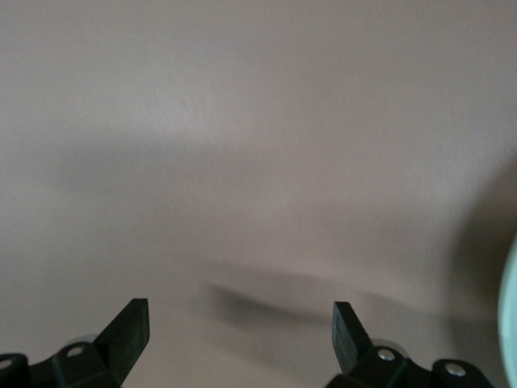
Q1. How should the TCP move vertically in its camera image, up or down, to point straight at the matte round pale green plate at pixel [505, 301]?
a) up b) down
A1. a

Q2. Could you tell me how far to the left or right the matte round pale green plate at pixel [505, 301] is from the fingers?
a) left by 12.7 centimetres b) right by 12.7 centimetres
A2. b

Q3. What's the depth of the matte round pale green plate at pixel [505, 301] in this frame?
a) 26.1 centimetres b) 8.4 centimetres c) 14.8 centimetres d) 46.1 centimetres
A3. c

